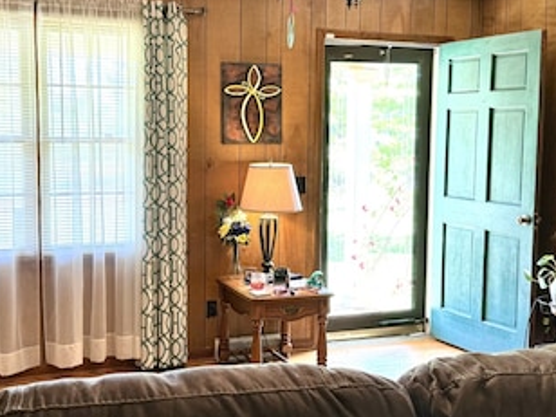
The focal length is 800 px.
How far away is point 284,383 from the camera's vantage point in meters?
1.38

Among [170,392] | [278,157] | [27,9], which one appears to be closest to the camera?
[170,392]

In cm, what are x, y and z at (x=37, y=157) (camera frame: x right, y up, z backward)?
(-132, 28, -434)

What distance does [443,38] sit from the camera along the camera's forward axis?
214 inches

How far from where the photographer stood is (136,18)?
449 cm

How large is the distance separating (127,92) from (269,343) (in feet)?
5.95

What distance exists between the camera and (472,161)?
5.17 metres

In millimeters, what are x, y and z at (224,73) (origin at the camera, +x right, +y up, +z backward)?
(-322, 814, -4811)

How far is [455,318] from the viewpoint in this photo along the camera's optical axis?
537cm

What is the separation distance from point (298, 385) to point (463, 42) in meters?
4.24

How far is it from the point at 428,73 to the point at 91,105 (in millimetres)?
2430

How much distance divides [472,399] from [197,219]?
3.55m

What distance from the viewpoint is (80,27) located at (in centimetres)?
437

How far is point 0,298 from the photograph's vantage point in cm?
433

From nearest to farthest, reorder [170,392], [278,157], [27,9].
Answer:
[170,392] → [27,9] → [278,157]

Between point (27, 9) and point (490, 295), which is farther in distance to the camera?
point (490, 295)

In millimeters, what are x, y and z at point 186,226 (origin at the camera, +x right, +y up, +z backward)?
(-542, -106, -4743)

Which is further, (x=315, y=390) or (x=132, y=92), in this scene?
(x=132, y=92)

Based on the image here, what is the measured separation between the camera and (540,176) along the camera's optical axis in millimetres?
4772

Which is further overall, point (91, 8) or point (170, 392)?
point (91, 8)

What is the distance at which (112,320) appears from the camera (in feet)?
15.3

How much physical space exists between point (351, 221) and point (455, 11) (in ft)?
5.19

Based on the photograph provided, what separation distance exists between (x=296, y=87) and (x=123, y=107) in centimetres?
114
